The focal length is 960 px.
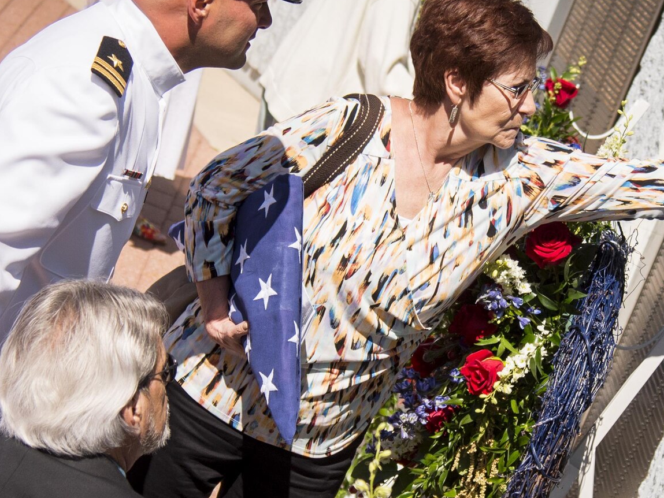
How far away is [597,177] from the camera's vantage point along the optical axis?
2.16m

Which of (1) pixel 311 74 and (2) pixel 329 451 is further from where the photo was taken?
(1) pixel 311 74

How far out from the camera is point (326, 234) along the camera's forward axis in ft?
7.40

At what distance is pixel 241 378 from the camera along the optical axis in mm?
2373

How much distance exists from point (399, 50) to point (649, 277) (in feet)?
4.46

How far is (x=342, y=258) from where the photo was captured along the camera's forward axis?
2238mm

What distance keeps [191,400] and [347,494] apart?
48.6 inches

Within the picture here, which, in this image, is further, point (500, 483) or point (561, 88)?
point (561, 88)

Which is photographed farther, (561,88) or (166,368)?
(561,88)

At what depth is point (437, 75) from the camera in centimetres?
223

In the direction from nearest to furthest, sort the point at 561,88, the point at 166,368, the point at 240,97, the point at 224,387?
the point at 166,368, the point at 224,387, the point at 561,88, the point at 240,97

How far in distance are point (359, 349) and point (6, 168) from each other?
872mm

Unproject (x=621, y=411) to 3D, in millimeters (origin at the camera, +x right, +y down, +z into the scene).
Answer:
(723, 406, 2355)

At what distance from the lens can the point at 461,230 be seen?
7.24ft

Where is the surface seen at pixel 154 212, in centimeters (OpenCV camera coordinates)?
(-107, -22, 591)

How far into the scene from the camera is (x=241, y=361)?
7.80 feet

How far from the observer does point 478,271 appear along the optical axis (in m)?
2.29

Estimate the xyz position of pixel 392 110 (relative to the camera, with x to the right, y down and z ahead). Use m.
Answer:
(0.15, -0.33, 2.32)

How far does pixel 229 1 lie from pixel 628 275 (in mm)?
1308

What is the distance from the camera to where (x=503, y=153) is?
2.27 metres

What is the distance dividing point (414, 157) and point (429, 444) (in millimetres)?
949

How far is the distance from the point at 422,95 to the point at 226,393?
867mm

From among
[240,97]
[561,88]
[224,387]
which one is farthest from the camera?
[240,97]
